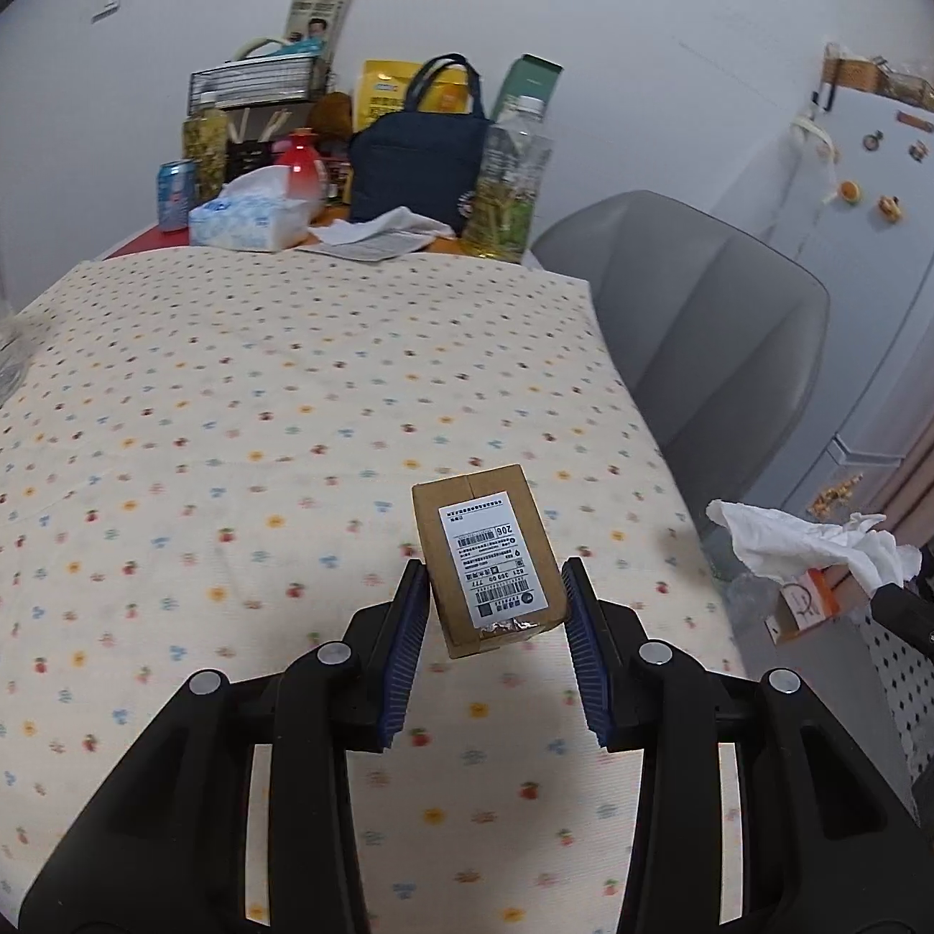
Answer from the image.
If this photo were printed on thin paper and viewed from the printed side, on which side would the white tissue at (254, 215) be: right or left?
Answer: left
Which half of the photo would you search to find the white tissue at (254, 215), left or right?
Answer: left
